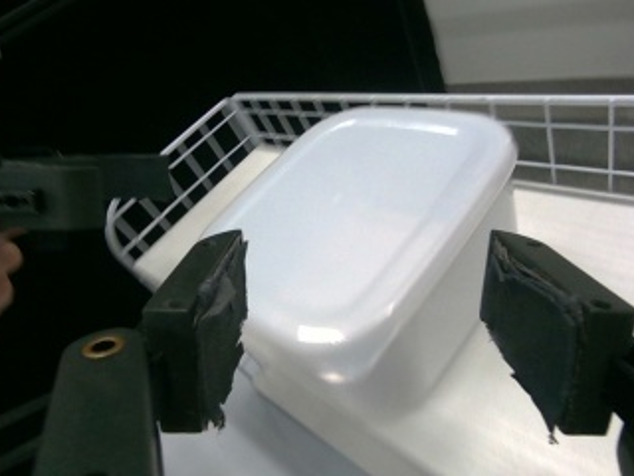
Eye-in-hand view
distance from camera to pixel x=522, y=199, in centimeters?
48.2 cm
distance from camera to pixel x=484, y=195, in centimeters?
28.5 cm
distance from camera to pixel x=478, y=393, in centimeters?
34.7 cm
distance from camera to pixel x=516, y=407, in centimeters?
32.7 cm
